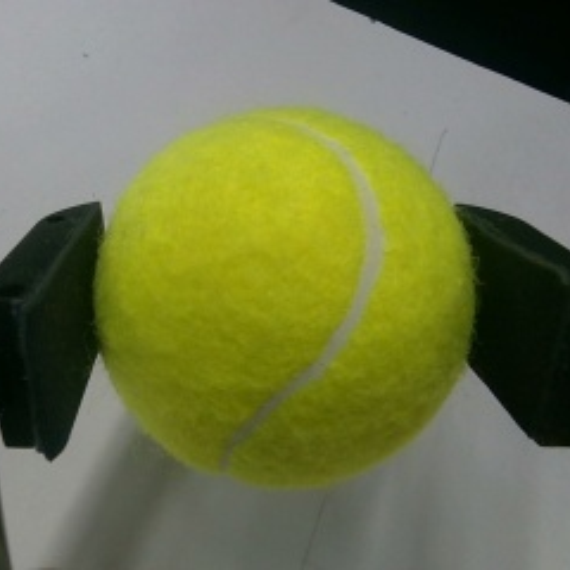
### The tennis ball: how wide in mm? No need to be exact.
65

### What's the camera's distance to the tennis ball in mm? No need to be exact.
73

